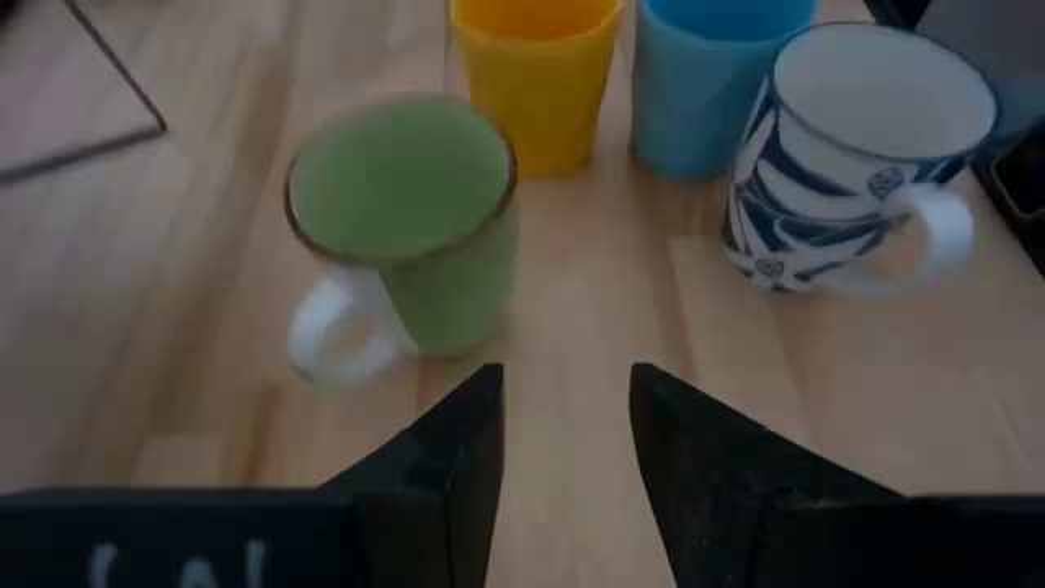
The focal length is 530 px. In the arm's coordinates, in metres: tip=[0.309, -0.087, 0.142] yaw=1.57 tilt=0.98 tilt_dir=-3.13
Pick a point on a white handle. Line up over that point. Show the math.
White handle: pixel (923, 201)
Spot straight below the gripper: (559, 541)
Offset right in the picture ≈ 0.135 m
Offset up in the picture ≈ 0.093 m
Picture right, in the arm's axes = (cos(yaw), sin(yaw)) = (cos(1.57), sin(1.57)) = (0.001, 1.000)
Picture up, in the arm's axes = (-sin(yaw), cos(yaw)) = (-1.000, 0.001)
Move = offset right × picture right + offset up × picture up = 0.135 × (0.001, 1.000) + 0.093 × (-1.000, 0.001) = (-0.093, 0.135) m
New position = tip + move = (0.309, -0.087) + (-0.093, 0.135) = (0.216, 0.048) m
Distance to move = √((-0.093)² + 0.135²) = 0.164 m
Lined up to begin with (within 0.02 m)? 0.164 ≥ 0.02, so no
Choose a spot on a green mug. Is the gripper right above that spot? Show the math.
Green mug: pixel (400, 177)
Spot straight below the gripper: (559, 541)
Offset right in the picture ≈ -0.066 m
Offset up in the picture ≈ 0.132 m
Picture right, in the arm's axes = (cos(yaw), sin(yaw)) = (cos(1.57), sin(1.57)) = (0.001, 1.000)
Picture up, in the arm's axes = (-sin(yaw), cos(yaw)) = (-1.000, 0.001)
Move = offset right × picture right + offset up × picture up = -0.066 × (0.001, 1.000) + 0.132 × (-1.000, 0.001) = (-0.132, -0.066) m
New position = tip + move = (0.309, -0.087) + (-0.132, -0.066) = (0.177, -0.153) m
Distance to move = √((-0.132)² + (-0.066)²) = 0.148 m
Lined up (within 0.02 m)? 0.148 ≥ 0.02, so no
